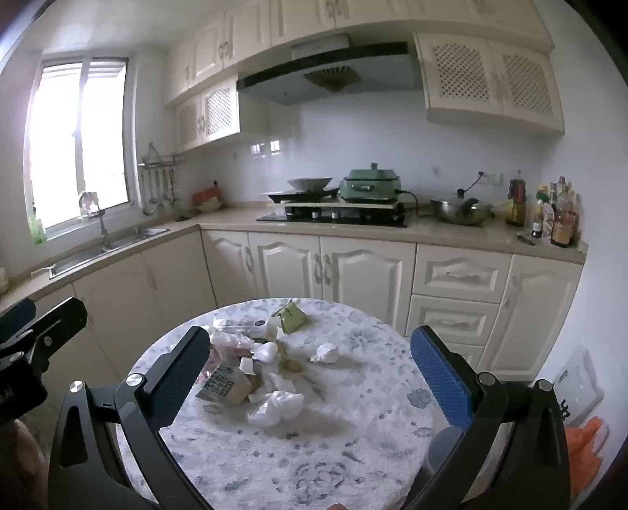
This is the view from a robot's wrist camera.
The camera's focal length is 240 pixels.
Please estimate how far the spot at pixel (246,119) lies from the spot at pixel (267,443).
a) 156cm
b) 90cm
Answer: a
How far is the spot at pixel (345,71) from me, looking through this camera?
a) 42cm
b) 122cm
c) 60cm
d) 85cm
Answer: d
does the spot at pixel (216,352) exceed 30cm in distance from the camera
a) No
b) Yes
Answer: b
Tell me the distance between the camera and the spot at pixel (267,443).
a) 13cm
b) 24cm
c) 45cm
d) 83cm
Answer: b
I want to know how far the spot at pixel (345,71) is from the spot at pixel (216,352).
a) 63cm
b) 117cm
c) 217cm
Answer: b
